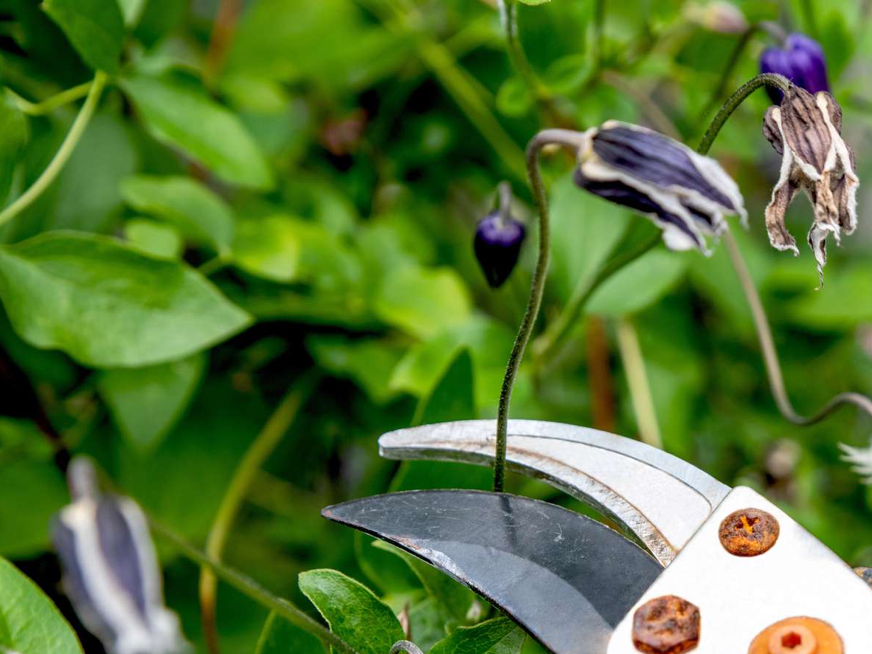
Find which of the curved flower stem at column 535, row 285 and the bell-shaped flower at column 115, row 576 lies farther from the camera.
the bell-shaped flower
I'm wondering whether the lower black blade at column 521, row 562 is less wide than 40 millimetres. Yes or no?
yes
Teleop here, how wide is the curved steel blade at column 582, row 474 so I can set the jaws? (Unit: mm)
~12 millimetres
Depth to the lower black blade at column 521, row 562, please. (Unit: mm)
~231 millimetres
